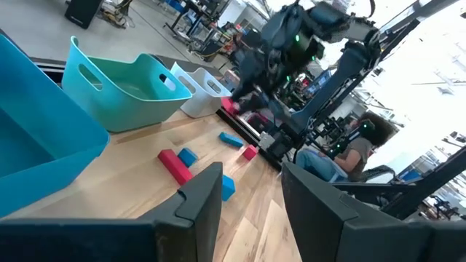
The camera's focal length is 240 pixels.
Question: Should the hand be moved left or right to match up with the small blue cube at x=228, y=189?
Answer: Left

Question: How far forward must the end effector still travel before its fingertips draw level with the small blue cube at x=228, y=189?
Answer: 252 millimeters

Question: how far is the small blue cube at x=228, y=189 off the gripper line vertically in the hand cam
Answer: Down: 174 millimeters

